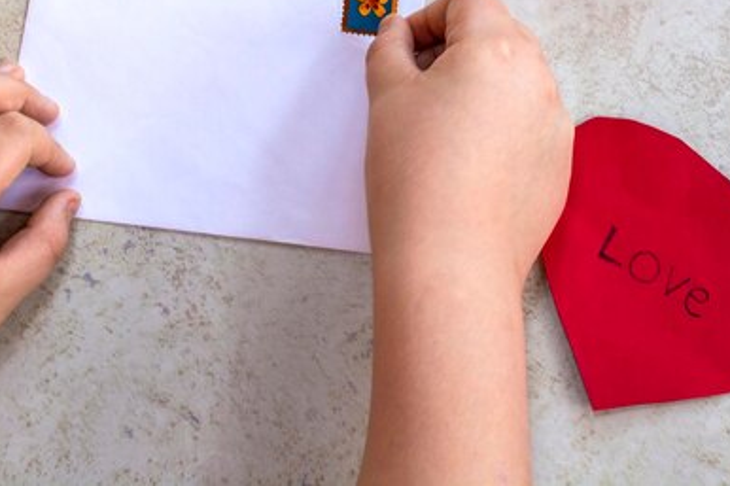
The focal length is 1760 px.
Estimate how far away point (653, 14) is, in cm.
73.8
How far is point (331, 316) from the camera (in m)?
0.72
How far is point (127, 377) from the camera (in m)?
0.72
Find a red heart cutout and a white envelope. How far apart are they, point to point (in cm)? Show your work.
Red heart cutout: at (672, 273), depth ≈ 71.8 cm
White envelope: at (207, 80), depth ≈ 74.3 cm
Difference in the image plane ≈ 20.6 cm
Depth difference = 74.3 - 71.8 = 2.5 cm
Distance = sqrt(difference in the image plane^2 + depth difference^2) = sqrt(20.6^2 + 2.5^2) = 20.8 cm
